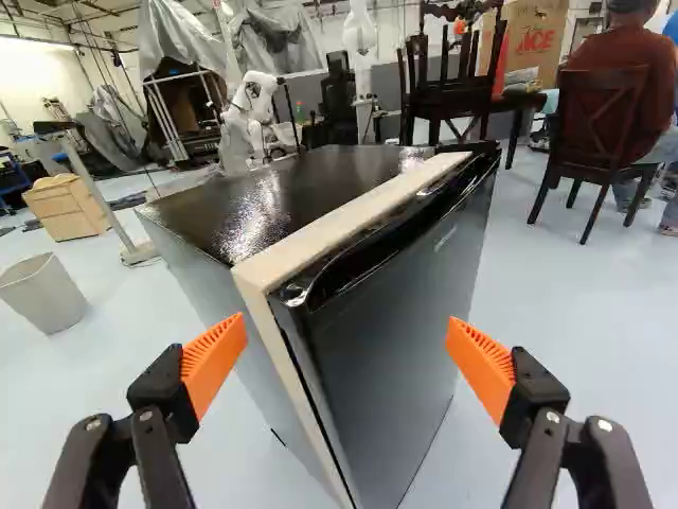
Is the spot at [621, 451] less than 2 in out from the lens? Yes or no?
No

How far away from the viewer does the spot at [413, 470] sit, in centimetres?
65.2 cm

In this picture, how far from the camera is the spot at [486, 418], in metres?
0.787 m

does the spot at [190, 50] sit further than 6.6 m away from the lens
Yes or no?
No

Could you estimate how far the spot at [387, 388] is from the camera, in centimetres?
34.0 cm

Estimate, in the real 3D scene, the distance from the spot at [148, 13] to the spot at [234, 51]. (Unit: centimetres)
168.2 cm

